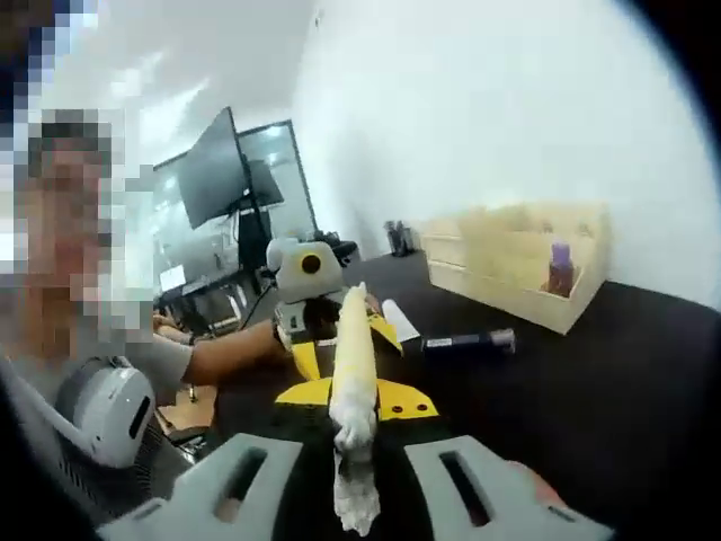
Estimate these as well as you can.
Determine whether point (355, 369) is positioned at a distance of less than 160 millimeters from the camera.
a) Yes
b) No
a

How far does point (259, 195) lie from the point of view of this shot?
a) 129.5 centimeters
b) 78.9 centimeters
a

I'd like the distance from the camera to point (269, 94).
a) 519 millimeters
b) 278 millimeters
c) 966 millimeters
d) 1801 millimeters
d

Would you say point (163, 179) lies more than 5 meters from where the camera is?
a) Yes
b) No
b

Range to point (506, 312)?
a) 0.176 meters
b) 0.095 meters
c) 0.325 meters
c

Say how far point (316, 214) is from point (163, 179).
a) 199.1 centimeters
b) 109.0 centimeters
a

